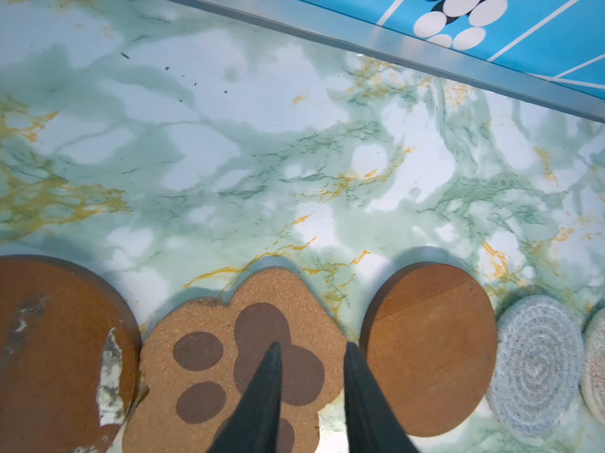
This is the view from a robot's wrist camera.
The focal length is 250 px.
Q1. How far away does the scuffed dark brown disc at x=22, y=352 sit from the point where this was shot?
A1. approx. 124 mm

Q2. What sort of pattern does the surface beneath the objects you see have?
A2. green and white marbling with yellow veins

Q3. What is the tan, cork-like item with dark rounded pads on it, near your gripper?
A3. a paw-shaped coaster or mat

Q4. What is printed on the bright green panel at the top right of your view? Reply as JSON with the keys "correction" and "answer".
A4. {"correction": "the panel is blue, not green", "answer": "white ovals and white lines"}

